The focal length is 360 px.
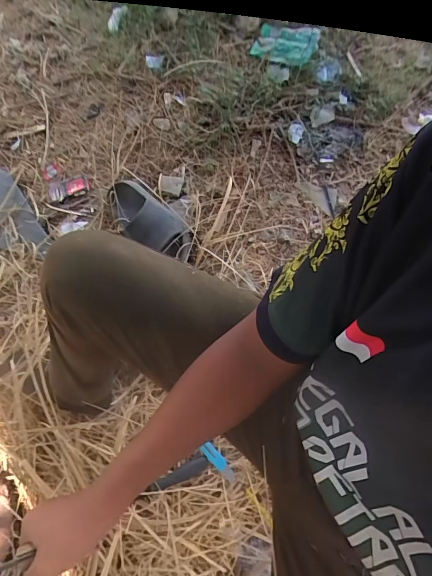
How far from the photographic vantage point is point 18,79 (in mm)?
985

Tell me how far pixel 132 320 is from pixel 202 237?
1.571 feet

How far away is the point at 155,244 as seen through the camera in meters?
0.828

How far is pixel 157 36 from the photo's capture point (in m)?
0.905

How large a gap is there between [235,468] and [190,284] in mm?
469

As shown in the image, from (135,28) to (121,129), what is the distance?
0.268 metres

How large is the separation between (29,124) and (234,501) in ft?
3.378

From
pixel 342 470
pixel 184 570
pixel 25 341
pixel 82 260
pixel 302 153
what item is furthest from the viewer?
pixel 302 153

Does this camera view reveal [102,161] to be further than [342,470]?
Yes

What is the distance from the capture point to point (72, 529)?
1.187 ft

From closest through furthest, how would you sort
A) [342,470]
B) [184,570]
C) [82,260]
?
[342,470]
[82,260]
[184,570]

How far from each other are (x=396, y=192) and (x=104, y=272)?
307 millimetres

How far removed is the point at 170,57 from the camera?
90.8 centimetres

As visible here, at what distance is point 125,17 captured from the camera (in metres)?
0.943

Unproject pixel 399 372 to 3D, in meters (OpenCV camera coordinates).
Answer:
(0.117, 0.054, 0.232)

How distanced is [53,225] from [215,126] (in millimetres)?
470

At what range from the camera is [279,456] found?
1.420 feet

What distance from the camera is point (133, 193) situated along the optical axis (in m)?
0.875

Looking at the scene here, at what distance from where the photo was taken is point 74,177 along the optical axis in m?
0.908

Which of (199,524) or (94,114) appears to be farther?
(94,114)

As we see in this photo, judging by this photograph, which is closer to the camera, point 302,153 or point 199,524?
point 199,524

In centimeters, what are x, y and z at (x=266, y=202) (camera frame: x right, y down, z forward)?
(12.0, -20.4, 86.4)

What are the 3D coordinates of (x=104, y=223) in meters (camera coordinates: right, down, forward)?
(-0.268, -0.155, 0.874)
